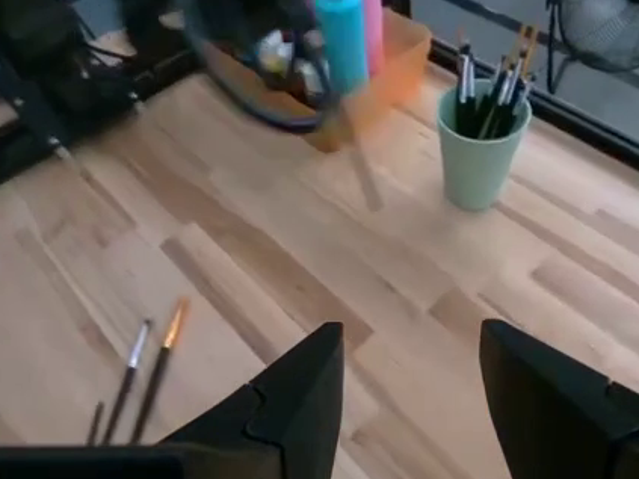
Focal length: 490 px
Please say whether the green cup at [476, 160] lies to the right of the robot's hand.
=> yes
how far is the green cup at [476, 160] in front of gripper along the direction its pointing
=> 0.335 m
